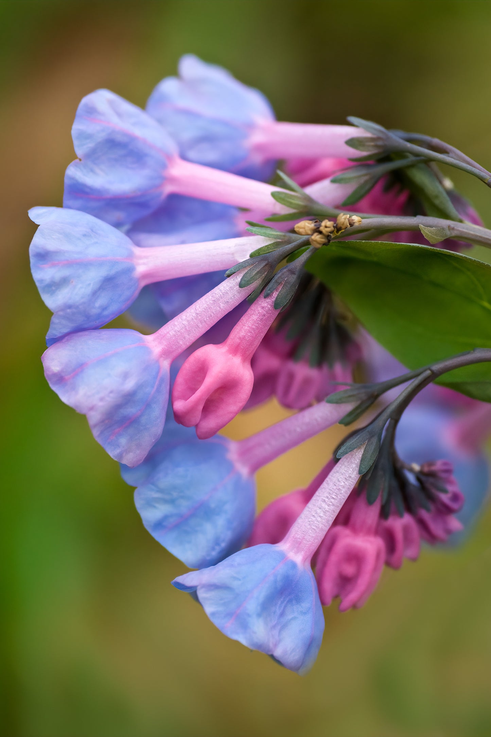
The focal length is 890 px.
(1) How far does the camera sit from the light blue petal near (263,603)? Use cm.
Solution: 7.8 cm
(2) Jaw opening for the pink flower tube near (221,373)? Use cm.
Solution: 0.6 cm
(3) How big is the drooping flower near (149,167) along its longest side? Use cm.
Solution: 2.7 cm
